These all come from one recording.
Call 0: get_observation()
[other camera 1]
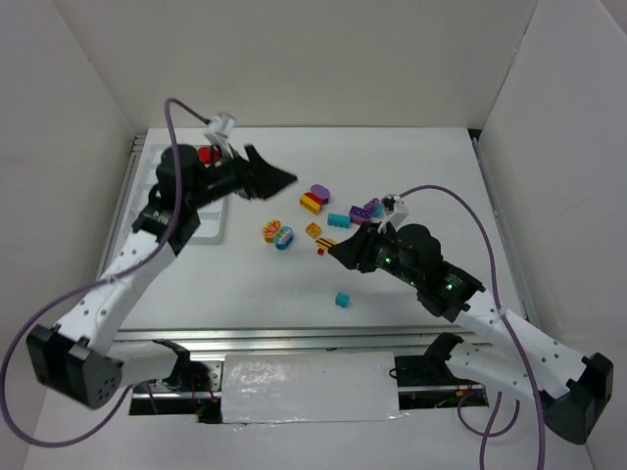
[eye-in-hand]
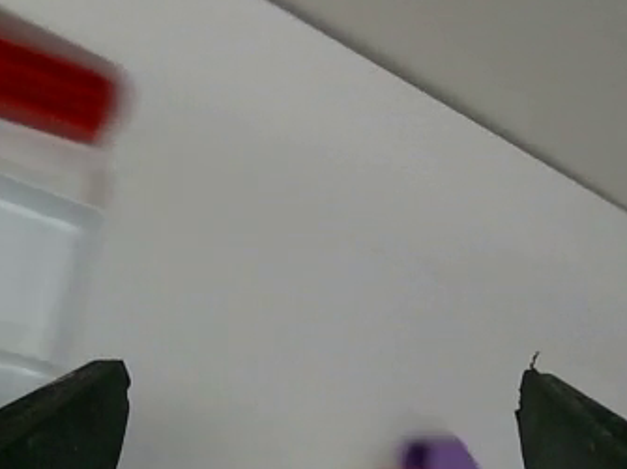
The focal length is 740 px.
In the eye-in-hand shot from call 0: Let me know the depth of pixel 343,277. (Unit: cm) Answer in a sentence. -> I'd estimate 50.4 centimetres.
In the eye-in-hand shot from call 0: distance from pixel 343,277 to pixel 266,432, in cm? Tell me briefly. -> Estimated: 12.1 centimetres.
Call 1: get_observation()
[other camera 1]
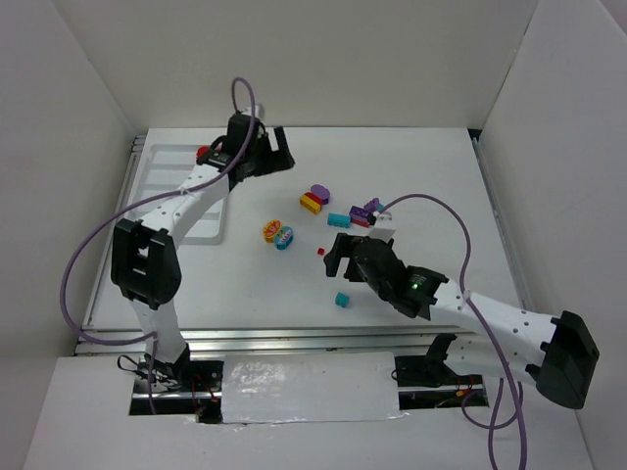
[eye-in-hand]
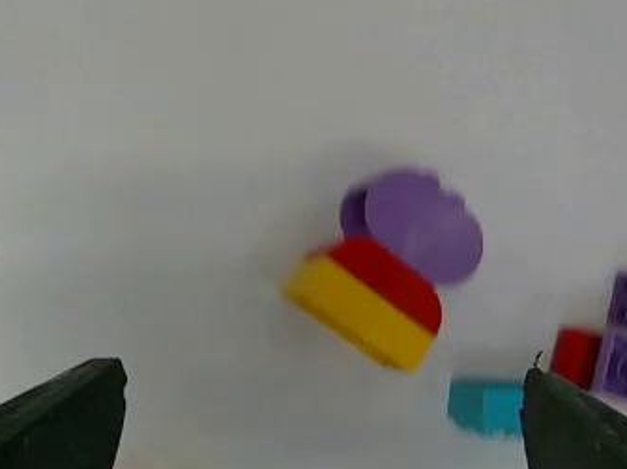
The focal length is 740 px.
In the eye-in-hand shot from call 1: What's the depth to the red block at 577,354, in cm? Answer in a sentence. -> It's about 36.8 centimetres away.
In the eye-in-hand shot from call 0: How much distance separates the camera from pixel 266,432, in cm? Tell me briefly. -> Roughly 44.0 centimetres.
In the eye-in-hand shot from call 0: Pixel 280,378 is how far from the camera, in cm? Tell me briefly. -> About 45.5 centimetres.
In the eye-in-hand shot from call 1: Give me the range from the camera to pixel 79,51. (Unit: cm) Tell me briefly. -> About 31.8 centimetres from the camera.
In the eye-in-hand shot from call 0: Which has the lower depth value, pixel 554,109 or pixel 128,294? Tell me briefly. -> Pixel 128,294, by the look of it.
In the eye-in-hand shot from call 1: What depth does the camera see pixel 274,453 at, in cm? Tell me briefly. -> Roughly 33.0 centimetres from the viewpoint.
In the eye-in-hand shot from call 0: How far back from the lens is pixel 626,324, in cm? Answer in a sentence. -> The camera is 71.1 centimetres from pixel 626,324.
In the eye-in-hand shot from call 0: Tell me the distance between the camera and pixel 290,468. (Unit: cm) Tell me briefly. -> About 44.4 centimetres from the camera.
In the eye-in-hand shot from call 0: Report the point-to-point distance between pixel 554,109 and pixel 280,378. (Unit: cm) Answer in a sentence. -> I'd say 30.8 centimetres.
